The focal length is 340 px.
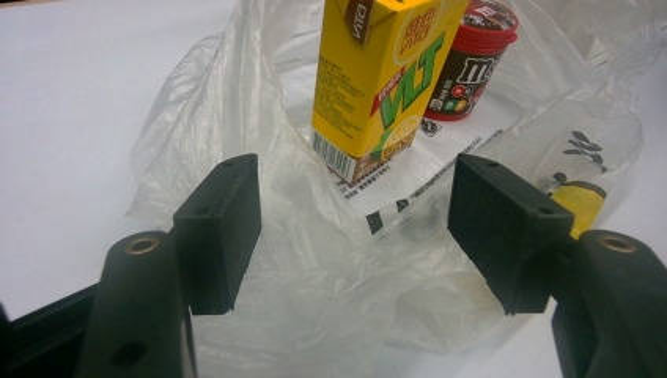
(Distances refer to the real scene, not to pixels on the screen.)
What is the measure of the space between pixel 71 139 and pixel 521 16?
0.339 metres

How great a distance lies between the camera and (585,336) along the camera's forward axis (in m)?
0.064

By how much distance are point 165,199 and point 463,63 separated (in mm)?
203

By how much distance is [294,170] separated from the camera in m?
0.154

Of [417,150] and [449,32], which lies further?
[417,150]

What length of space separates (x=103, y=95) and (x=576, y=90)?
0.324m

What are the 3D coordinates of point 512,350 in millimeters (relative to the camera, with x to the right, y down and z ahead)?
(86, 77, 163)

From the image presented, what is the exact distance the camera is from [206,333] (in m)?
0.137

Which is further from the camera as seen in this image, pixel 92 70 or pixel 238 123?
pixel 92 70

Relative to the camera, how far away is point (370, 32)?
148 mm

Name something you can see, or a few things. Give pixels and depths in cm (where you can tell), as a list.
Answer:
- clear plastic bag [339,300]
- yellow juice box [378,87]: 16.4 cm

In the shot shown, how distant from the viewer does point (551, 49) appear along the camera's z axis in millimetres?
261

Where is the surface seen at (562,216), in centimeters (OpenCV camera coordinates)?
(5.0, 0.6, 7.4)

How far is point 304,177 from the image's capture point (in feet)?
0.496

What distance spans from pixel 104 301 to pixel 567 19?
371mm

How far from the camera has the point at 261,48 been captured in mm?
172

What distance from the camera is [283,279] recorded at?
125mm

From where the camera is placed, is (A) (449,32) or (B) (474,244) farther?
(A) (449,32)
